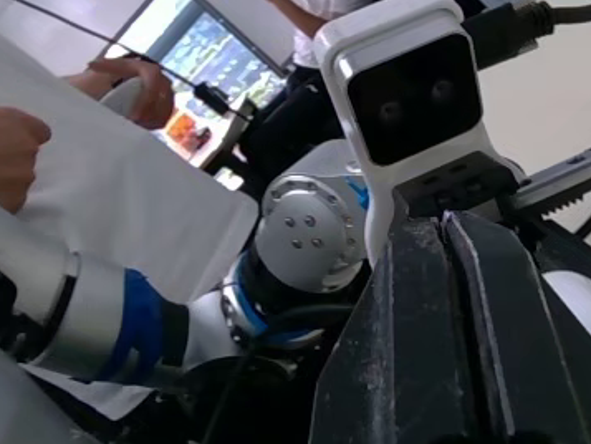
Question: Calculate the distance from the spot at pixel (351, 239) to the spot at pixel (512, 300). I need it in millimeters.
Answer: Best guess: 249 millimeters.

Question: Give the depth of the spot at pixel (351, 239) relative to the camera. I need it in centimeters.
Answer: The spot at pixel (351, 239) sits about 31.7 centimeters away.

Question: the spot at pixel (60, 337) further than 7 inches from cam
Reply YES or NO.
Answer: YES

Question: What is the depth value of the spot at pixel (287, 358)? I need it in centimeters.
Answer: About 39.6 centimeters.

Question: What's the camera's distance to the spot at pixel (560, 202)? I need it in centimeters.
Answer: About 19.0 centimeters.

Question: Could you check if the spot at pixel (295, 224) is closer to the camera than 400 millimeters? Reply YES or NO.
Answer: YES

